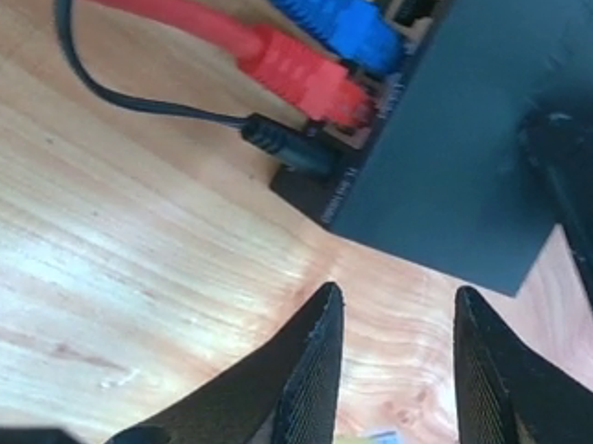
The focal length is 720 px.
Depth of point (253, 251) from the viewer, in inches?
Around 7.5 inches.
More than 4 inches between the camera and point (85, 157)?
yep
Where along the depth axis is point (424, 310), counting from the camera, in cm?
Its depth is about 25.2 centimeters.
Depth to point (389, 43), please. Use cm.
I'd estimate 16.1 centimeters.
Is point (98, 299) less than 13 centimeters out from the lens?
nope
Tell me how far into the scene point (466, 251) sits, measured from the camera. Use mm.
The camera is 206 millimeters from point (466, 251).
